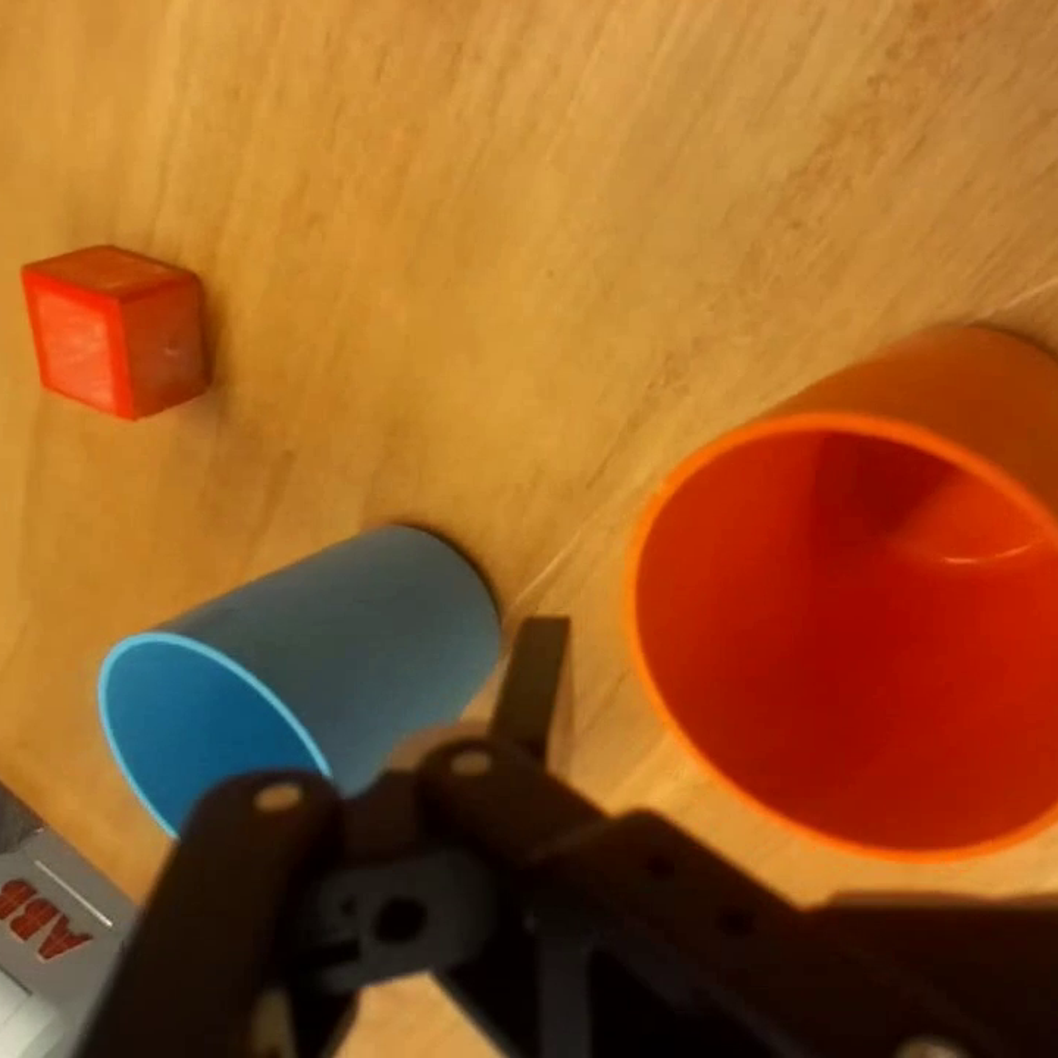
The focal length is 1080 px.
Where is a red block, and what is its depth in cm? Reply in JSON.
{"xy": [112, 303], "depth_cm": 28.2}
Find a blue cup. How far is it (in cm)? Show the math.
Location: (334, 659)
Edge pixels: (121, 769), (491, 602)
Apparent span = √((491 − 121)² + (769 − 602)²) = 406 px
Physical span ≈ 10.2 cm
Distance from the camera = focal length × physical span ÷ apparent span = 1080 × 10.2 ÷ 406 = 27.1 cm
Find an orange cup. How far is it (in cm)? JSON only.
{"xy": [869, 592], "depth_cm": 22.9}
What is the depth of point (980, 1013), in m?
0.08
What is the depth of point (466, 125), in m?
0.25
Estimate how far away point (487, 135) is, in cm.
24.4
